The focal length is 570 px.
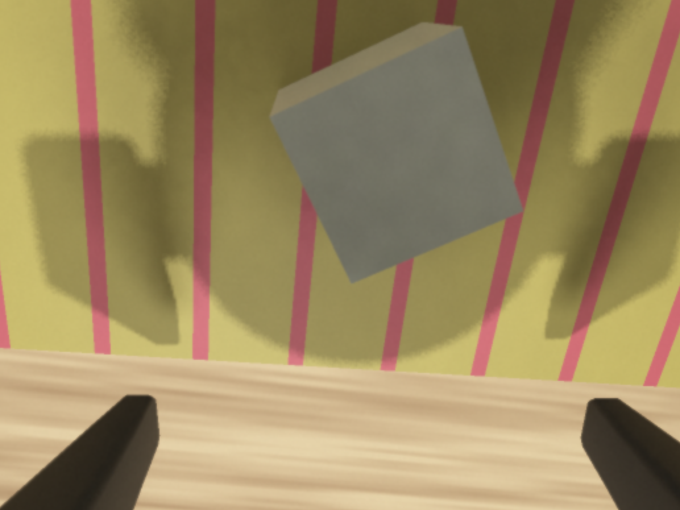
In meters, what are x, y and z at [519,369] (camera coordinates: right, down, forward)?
(0.045, 0.028, 0.143)

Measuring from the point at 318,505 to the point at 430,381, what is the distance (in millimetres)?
49

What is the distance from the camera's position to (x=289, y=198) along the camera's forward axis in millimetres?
122

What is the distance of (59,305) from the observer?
0.424 ft

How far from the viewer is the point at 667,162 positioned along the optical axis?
0.405ft

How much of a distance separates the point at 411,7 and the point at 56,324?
10.3 cm

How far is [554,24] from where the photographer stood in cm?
11.1

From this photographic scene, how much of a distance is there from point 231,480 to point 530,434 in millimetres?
80

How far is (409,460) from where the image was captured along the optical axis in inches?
6.01

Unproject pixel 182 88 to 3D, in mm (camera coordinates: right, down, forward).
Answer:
(-31, -32, 112)

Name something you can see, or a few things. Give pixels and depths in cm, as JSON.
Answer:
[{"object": "block", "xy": [397, 149], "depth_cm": 8.8}]

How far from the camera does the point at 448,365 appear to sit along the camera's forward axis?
14.1 centimetres

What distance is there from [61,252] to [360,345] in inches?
2.76

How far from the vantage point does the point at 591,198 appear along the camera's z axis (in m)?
0.126

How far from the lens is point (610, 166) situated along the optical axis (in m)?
0.123
